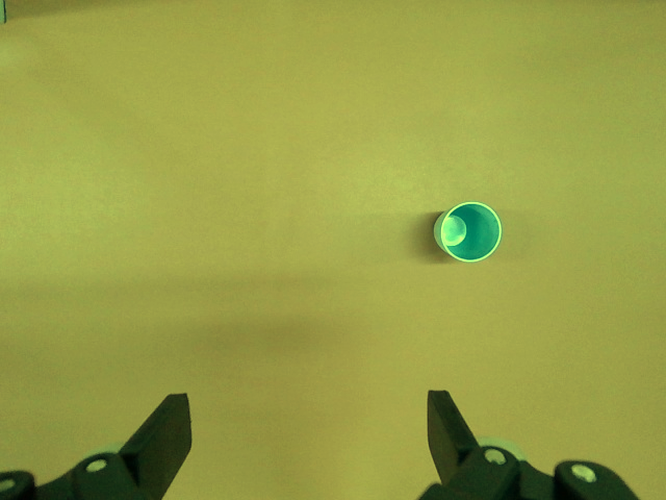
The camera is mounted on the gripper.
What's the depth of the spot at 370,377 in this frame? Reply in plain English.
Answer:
Close to 65.1 cm.
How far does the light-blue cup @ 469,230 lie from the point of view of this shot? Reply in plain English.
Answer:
The light-blue cup @ 469,230 sits about 61.8 cm away.
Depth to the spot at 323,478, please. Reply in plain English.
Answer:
That's 66.3 cm.
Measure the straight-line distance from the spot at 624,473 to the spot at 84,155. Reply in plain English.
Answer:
101.3 cm or so.
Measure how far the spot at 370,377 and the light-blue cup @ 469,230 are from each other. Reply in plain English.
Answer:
Roughly 28.1 cm in a straight line.
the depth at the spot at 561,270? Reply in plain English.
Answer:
63.3 cm.
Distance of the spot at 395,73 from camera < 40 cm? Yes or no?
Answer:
no
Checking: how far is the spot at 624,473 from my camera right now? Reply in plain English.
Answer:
Its depth is about 64.7 cm.
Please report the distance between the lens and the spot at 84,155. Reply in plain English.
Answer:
Close to 64.5 cm.
